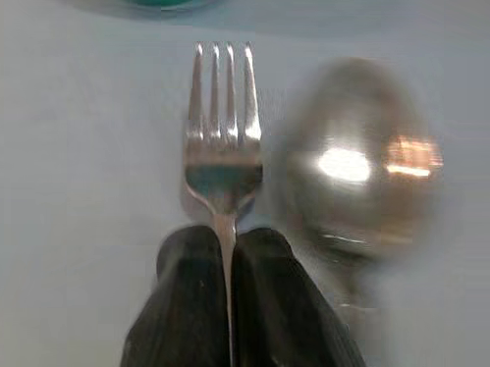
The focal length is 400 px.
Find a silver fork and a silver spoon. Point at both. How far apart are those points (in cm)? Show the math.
Silver fork: at (222, 153), depth ≈ 12.0 cm
Silver spoon: at (361, 160), depth ≈ 11.2 cm
Difference across the image ≈ 3.9 cm
Depth difference = 12.0 − 11.2 = 0.8 cm
Total distance = √(difference across the image² + depth difference²) = √(3.9² + 0.8²) = 4.0 cm
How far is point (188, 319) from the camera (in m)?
0.063
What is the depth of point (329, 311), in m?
0.069
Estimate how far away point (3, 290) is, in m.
0.101
